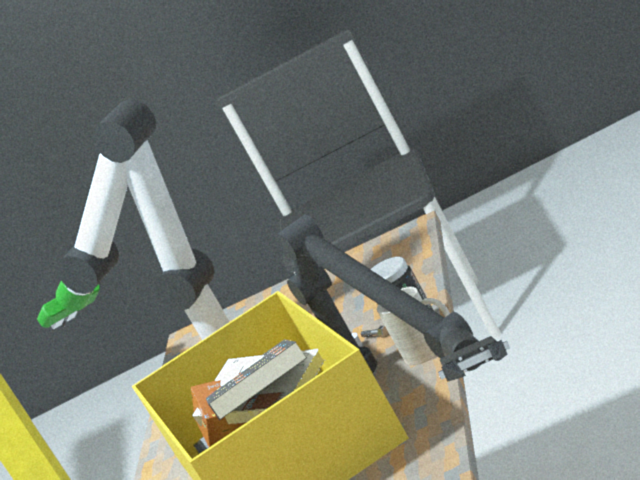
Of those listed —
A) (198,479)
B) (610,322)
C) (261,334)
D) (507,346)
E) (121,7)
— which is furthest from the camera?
(121,7)

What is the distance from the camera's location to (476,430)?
12.275ft

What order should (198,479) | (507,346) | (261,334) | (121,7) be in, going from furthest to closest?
(121,7)
(261,334)
(198,479)
(507,346)

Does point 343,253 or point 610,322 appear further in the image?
point 610,322

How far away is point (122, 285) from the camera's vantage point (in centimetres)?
513.4

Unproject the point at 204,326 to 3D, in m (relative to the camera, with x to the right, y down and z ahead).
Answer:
(-0.219, 0.164, 2.888)

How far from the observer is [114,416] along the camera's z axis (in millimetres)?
4945

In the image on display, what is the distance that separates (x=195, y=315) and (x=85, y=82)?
2.170 m

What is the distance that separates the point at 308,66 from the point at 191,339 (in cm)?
130.6

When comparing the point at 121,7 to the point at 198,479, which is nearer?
the point at 198,479

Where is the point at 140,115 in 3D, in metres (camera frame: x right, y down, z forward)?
(-0.322, -0.224, 2.738)

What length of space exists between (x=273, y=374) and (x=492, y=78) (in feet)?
9.271

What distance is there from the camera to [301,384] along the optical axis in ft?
7.828

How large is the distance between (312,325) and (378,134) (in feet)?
8.391

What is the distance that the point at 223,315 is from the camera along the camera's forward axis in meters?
2.904

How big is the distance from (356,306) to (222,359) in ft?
1.135

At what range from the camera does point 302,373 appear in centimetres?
239.4

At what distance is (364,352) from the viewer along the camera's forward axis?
2595mm

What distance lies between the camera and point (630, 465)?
3293 millimetres

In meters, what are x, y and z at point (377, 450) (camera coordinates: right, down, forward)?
(0.088, 0.321, 2.323)

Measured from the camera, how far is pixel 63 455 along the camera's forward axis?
15.978 feet

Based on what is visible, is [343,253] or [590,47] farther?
[590,47]

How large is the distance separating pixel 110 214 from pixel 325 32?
7.264 feet
